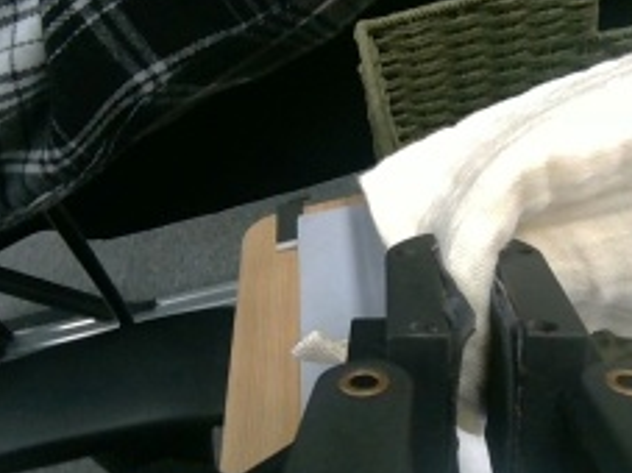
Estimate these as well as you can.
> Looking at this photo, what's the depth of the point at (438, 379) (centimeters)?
Maybe 7.6 cm.
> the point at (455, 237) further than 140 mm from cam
no
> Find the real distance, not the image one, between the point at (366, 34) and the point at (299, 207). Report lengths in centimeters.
I get 14.6 cm.
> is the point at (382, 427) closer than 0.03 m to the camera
no
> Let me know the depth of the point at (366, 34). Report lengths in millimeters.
Around 364 mm.
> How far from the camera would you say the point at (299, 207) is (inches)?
Roughly 18.2 in.
